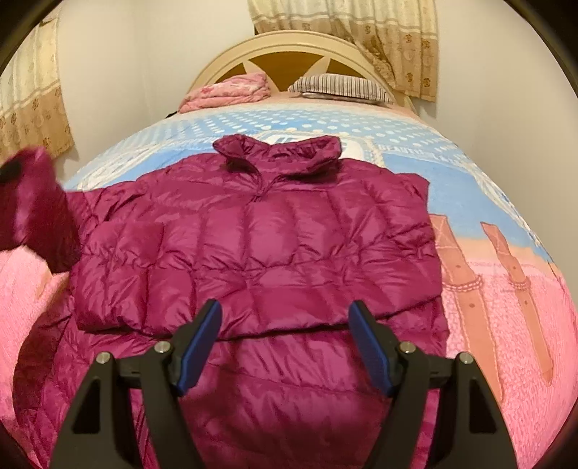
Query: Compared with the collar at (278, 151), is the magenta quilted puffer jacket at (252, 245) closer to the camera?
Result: Yes
